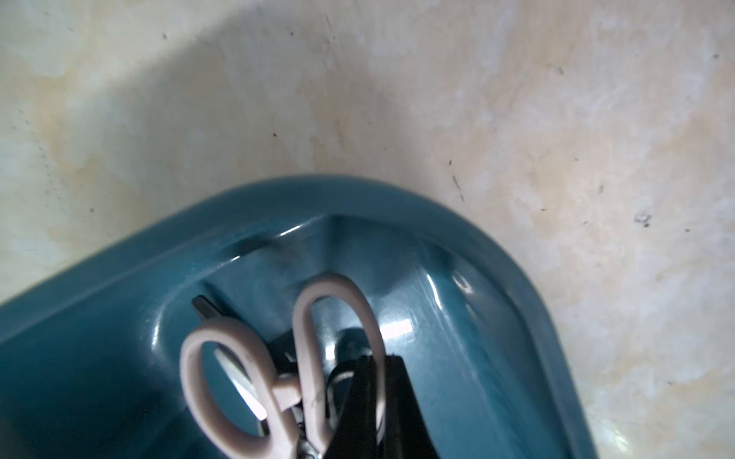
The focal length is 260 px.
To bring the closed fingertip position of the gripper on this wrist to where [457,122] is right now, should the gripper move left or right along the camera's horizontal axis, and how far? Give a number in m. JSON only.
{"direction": "right", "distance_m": 0.032}

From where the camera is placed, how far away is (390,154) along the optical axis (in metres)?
0.10

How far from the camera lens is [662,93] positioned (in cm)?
10.2

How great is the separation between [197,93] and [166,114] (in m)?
0.01

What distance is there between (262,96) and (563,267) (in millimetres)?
146

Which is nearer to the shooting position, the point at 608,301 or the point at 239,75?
the point at 239,75

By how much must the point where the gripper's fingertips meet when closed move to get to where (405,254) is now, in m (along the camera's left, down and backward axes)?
(-0.013, -0.039, -0.017)

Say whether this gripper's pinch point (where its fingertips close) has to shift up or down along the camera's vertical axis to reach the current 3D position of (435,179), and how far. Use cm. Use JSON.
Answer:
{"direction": "up", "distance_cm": 6.8}

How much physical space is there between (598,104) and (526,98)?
0.03 m

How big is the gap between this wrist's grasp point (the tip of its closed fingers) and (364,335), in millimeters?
23

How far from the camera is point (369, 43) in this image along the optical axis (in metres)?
0.09

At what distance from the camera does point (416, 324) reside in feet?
0.40

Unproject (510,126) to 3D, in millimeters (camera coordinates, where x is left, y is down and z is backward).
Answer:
(-54, -37, -103)

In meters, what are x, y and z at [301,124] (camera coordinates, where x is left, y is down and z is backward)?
(0.029, -0.036, -0.100)

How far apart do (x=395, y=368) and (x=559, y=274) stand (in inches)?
3.53

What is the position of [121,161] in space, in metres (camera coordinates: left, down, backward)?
(0.101, -0.023, -0.102)

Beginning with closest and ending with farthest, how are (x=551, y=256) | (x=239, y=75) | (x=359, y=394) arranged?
1. (x=359, y=394)
2. (x=239, y=75)
3. (x=551, y=256)

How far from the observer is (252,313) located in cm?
11.6

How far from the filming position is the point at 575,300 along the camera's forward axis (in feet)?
0.41

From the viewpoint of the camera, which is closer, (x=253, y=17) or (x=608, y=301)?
(x=253, y=17)

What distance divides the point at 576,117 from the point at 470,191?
49 millimetres

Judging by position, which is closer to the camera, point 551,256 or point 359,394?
point 359,394

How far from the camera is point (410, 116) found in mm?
101

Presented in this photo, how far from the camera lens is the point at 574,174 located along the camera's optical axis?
4.27 inches

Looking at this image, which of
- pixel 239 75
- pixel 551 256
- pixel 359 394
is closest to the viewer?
pixel 359 394

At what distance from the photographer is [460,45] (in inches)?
3.75

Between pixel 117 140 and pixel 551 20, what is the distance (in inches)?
6.67
